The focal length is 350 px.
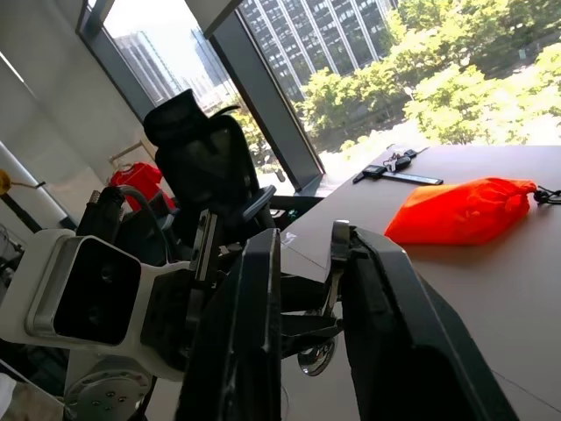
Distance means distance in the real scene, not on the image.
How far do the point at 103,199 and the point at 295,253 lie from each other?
1.789ft

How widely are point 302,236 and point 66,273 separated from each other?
61.9 centimetres

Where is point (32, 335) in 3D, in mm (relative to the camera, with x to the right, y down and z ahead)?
(-98, 47, 136)

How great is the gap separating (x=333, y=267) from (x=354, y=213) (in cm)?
64.1

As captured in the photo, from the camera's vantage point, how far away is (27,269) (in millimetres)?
143

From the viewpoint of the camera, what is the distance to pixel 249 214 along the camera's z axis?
1.004m

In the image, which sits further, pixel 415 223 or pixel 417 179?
pixel 417 179

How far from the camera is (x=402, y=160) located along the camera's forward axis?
0.753 metres

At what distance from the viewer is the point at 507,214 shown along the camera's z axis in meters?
0.445

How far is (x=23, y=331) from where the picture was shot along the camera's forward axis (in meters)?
0.133

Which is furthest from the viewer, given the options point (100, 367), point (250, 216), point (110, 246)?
point (250, 216)

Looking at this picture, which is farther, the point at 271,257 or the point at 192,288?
the point at 192,288

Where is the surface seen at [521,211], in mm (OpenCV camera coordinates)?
(313, -5, 452)

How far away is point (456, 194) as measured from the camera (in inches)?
18.48

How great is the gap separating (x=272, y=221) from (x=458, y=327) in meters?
1.016

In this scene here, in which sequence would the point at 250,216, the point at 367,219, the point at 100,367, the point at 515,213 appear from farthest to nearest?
the point at 250,216 → the point at 367,219 → the point at 515,213 → the point at 100,367

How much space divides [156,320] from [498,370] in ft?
1.038

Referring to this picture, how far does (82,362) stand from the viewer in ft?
0.734

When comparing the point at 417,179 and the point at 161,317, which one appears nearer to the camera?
the point at 161,317

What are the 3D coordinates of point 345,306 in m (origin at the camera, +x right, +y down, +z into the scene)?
(0.016, 0.022, 0.085)

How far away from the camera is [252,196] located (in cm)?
112.9

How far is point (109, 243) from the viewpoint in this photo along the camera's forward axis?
0.180 m

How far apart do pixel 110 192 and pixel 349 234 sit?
144 millimetres
